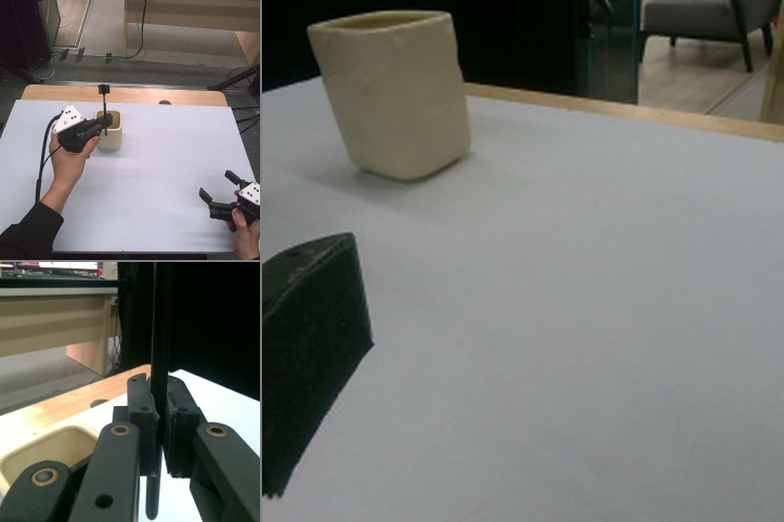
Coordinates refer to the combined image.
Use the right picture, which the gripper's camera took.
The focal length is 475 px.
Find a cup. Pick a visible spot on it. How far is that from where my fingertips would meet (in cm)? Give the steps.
Where the fingertips would meet: pixel (605, 288), depth ≈ 11.2 cm
Cup: pixel (395, 92), depth ≈ 31.8 cm
Ahead = object depth − fingertip depth = 31.8 − 11.2 = 20.6 cm
Right of the fingertips ≈ -12.5 cm
Down from the fingertips ≈ -12.0 cm
Straight-line distance = √(ahead² + right² + down²) = √(20.6² + (-12.5)² + (-12.0)²) = 26.9 cm
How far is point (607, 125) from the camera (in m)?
0.445
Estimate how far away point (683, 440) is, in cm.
17.2
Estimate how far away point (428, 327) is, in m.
0.230
